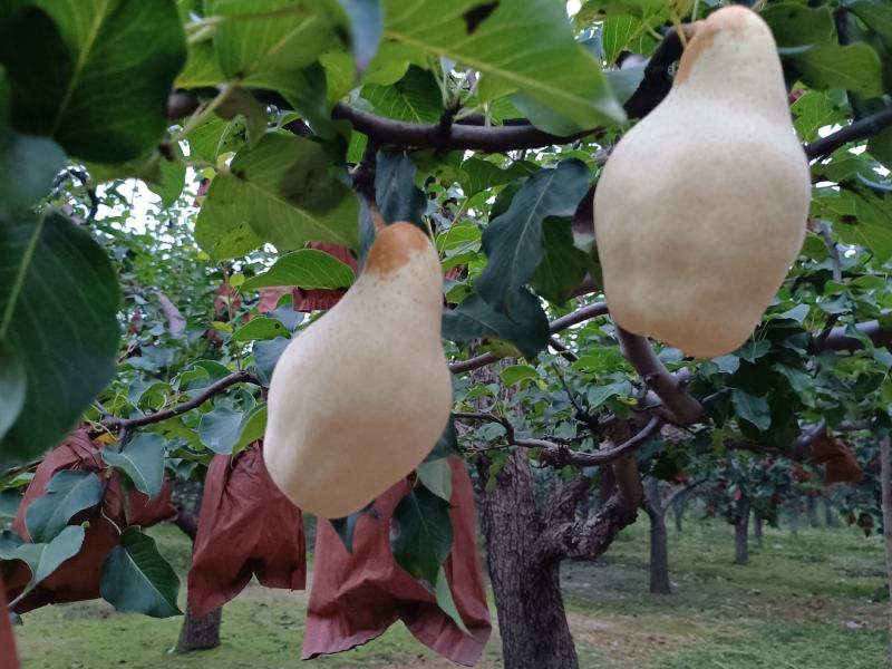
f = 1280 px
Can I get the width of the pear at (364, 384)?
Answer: 3.3 inches.
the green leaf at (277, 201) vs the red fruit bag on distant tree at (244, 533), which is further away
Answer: The red fruit bag on distant tree.
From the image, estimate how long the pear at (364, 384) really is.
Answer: 5.5 inches.
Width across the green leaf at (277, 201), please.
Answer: 2.3 inches.
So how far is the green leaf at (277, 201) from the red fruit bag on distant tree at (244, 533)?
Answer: 20.3 inches.
